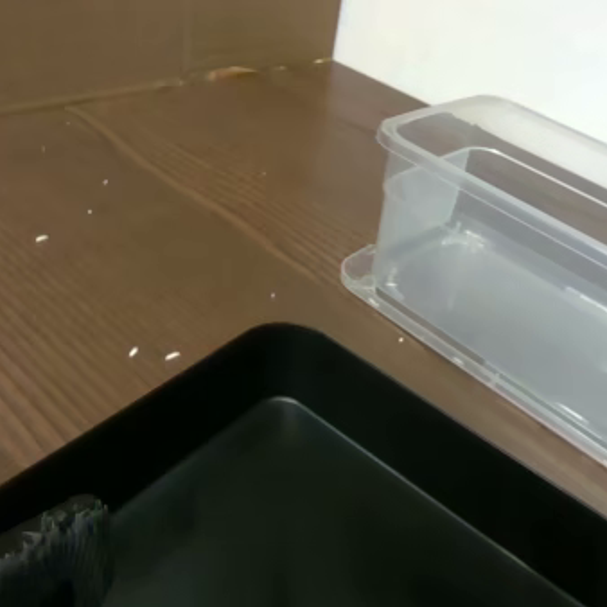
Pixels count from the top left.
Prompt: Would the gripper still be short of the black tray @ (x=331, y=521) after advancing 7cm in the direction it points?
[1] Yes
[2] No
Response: [1] Yes

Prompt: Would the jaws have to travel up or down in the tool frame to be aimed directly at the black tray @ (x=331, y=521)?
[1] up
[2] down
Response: [2] down

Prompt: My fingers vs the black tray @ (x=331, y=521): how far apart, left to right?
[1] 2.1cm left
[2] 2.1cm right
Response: [1] 2.1cm left

